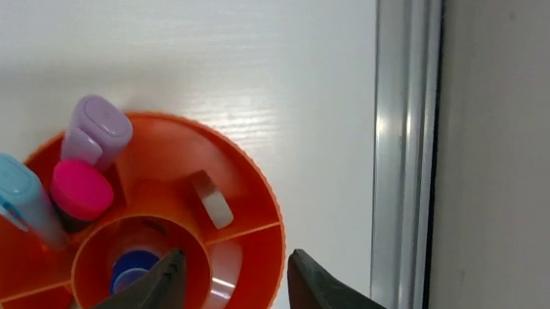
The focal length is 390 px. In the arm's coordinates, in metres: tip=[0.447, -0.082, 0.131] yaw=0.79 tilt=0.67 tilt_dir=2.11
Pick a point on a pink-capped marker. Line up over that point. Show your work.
Pink-capped marker: pixel (82, 194)
Where the gripper would land: (214, 217)
Gap right in the image ≈ -0.059 m
Gap up in the image ≈ 0.024 m
Image right, in the arm's axes = (cos(yaw), sin(yaw)) = (cos(0.79), sin(0.79)) = (0.704, 0.710)
Image up, in the arm's axes = (-sin(yaw), cos(yaw)) = (-0.710, 0.704)
Move = gap right × image right + gap up × image up = -0.059 × (0.704, 0.710) + 0.024 × (-0.710, 0.704) = (-0.059, -0.025) m
New position = tip + move = (0.447, -0.082) + (-0.059, -0.025) = (0.388, -0.107) m
Length of the move = √((-0.059)² + (-0.025)²) = 0.064 m
Lined up before the move (within 0.02 m)? 0.064 ≥ 0.02, so no
